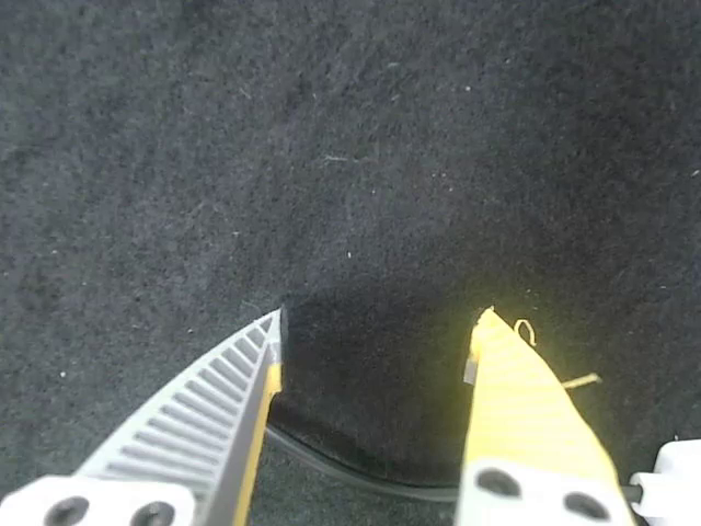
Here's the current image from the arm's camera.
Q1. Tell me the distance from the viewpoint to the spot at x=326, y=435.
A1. That's 135 mm.

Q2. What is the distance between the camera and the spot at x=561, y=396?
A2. 93 mm.

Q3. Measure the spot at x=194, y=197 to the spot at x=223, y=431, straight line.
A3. Somewhere around 57 mm.

